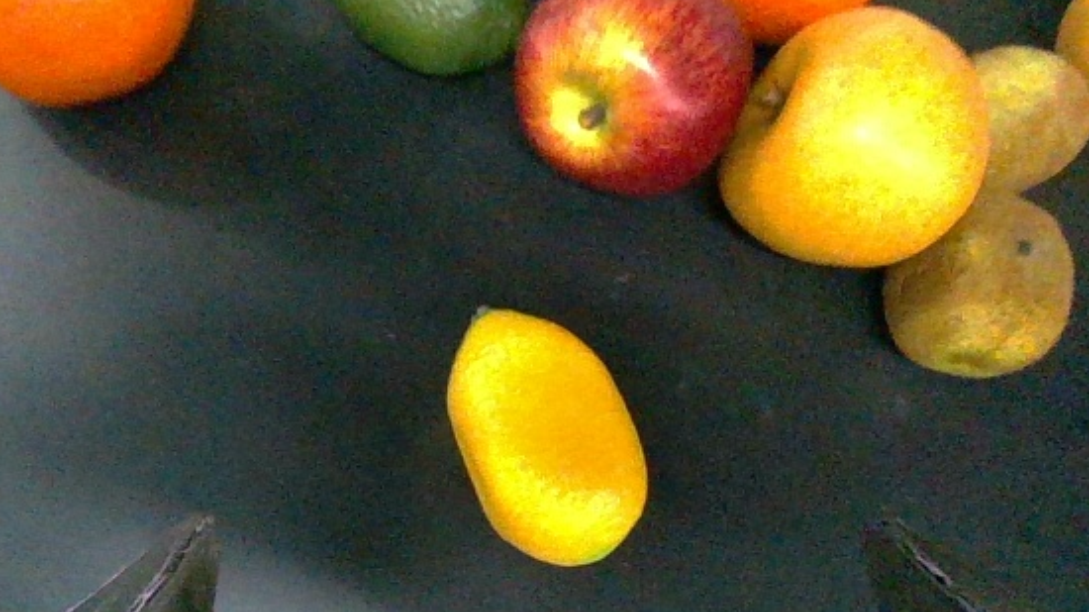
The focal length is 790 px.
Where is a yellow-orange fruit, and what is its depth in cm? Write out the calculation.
Pixel: (856, 131)
Opposite edges: (753, 87), (973, 197)
Span in the image = sqrt((973 - 753)^2 + (197 - 87)^2) = 246 px
True span: about 7.4 cm
Depth = focal length * true span / span in the image = 790 * 7.4 / 246 = 23.8 cm
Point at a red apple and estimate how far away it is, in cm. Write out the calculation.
Pixel: (632, 74)
Opposite edges: (524, 37), (742, 110)
Span in the image = sqrt((742 - 524)^2 + (110 - 37)^2) = 230 px
True span: about 7.3 cm
Depth = focal length * true span / span in the image = 790 * 7.3 / 230 = 25.1 cm
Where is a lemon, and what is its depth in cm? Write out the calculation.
Pixel: (547, 442)
Opposite edges: (491, 309), (597, 559)
Span in the image = sqrt((597 - 491)^2 + (559 - 309)^2) = 272 px
True span: about 7.9 cm
Depth = focal length * true span / span in the image = 790 * 7.9 / 272 = 22.9 cm
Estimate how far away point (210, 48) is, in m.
0.303
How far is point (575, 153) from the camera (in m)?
0.259
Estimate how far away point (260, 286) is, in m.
0.274
